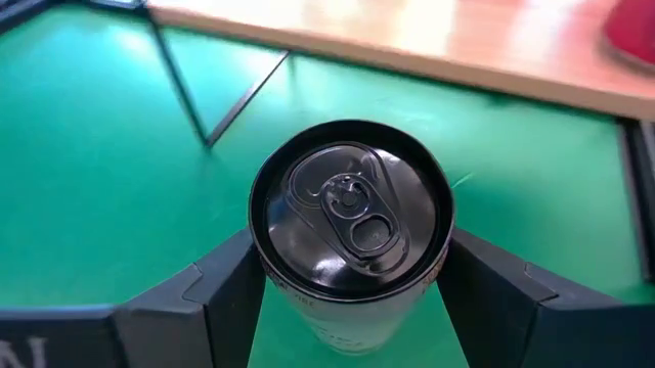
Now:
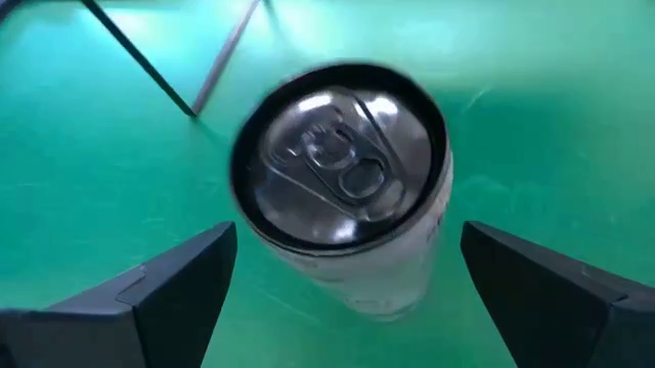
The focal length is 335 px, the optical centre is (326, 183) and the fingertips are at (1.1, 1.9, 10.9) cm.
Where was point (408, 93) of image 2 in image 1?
[423, 166]
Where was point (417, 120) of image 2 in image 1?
[426, 191]
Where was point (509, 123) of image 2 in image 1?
[483, 209]
